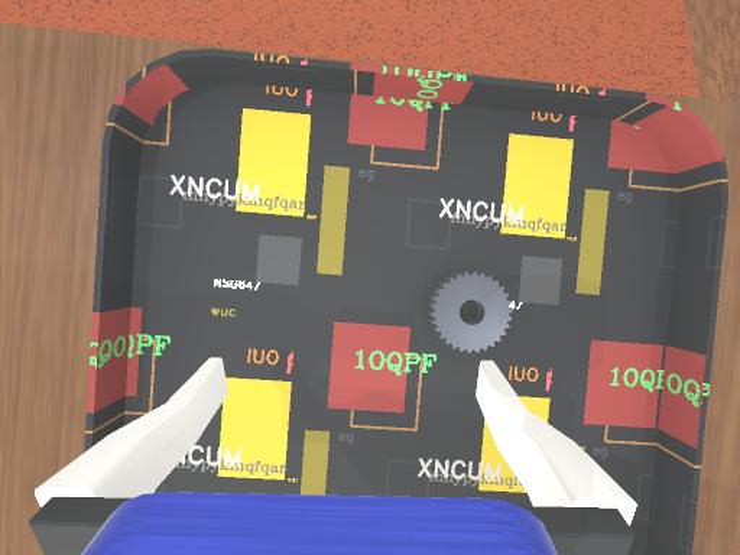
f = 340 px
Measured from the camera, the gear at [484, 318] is 16 cm away.
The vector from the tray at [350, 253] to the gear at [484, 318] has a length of 7 cm.
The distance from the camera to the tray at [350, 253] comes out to 16 cm.
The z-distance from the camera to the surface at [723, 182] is 15 cm.
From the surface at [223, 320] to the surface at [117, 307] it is 4 cm.
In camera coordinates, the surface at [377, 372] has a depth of 16 cm.
